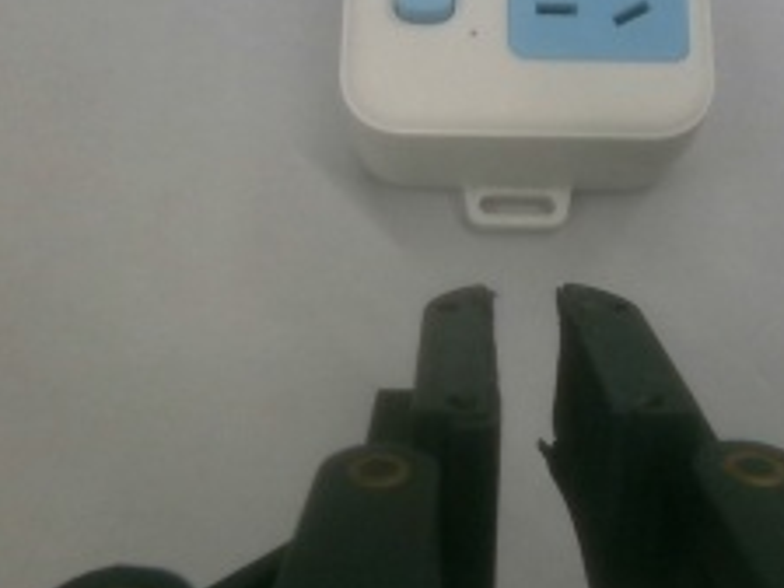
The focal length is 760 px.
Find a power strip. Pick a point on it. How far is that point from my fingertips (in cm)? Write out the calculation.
Where the fingertips would meet: at (517, 341), depth ≈ 11.2 cm
Power strip: at (526, 71), depth ≈ 14.2 cm
Forward = object depth - fingertip depth = 14.2 - 11.2 = 3.0 cm
Right of the fingertips ≈ 0.4 cm
Down from the fingertips ≈ -4.8 cm
Distance = √(forward² + right² + down²) = √(3.0² + 0.4² + (-4.8)²) = 5.7 cm
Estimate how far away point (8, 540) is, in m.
0.15
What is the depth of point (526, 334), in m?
0.16
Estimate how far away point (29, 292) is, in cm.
16.0
